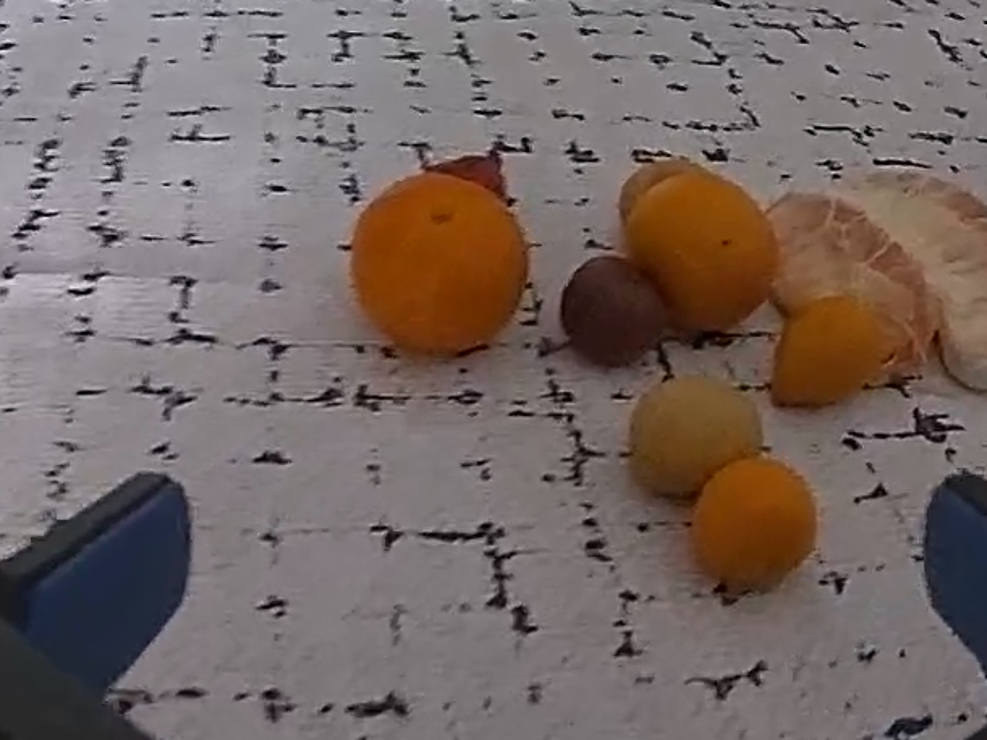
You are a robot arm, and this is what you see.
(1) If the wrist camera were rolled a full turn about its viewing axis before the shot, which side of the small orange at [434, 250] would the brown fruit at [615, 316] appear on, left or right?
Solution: right
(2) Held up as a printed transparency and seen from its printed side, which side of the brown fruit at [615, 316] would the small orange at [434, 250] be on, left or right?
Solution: left
